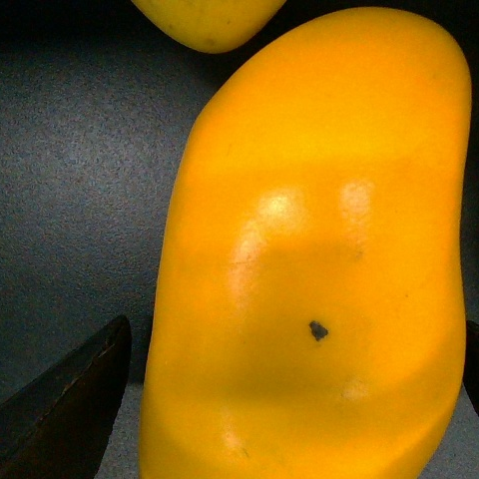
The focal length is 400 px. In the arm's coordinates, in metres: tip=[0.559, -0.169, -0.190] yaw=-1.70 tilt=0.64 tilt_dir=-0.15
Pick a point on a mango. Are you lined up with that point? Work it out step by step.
Mango: pixel (311, 230)
Spot straight below the gripper: (291, 333)
Offset right in the image ≈ -0.001 m
Offset up in the image ≈ 0.020 m
Image right, in the arm's axes = (cos(yaw), sin(yaw)) = (cos(-1.70), sin(-1.70)) = (-0.129, -0.992)
Image up, in the arm's axes = (-sin(yaw), cos(yaw)) = (0.992, -0.129)
Move = offset right × image right + offset up × image up = -0.001 × (-0.129, -0.992) + 0.020 × (0.992, -0.129) = (0.020, -0.002) m
Target = tip + move = (0.559, -0.169) + (0.020, -0.002) = (0.579, -0.171) m
Length of the move = √(0.020² + (-0.002)²) = 0.02010 m
Lined up (within 0.02 m)? 0.02010 ≥ 0.02, so no
